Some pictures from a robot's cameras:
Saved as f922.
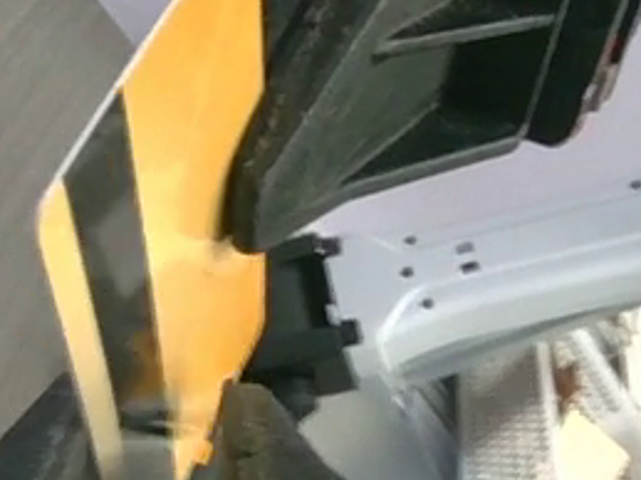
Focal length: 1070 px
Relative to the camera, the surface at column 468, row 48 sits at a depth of eight inches.
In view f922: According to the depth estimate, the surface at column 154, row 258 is five inches from the camera.
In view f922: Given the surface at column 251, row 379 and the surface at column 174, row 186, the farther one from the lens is the surface at column 251, row 379.
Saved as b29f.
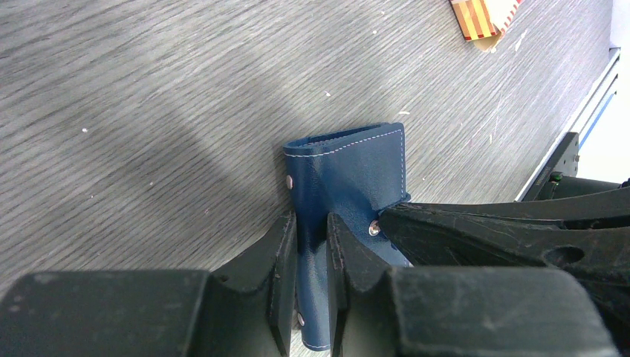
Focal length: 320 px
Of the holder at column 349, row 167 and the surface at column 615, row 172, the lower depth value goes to the holder at column 349, row 167.
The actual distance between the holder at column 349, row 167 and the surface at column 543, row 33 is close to eleven inches.
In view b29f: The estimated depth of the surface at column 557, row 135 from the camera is fifteen inches.
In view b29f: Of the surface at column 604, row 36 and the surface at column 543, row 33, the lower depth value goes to the surface at column 543, row 33.
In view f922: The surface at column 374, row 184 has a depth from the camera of seven inches.
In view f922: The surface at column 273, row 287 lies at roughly twenty-one inches from the camera.
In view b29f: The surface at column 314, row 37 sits six inches from the camera.
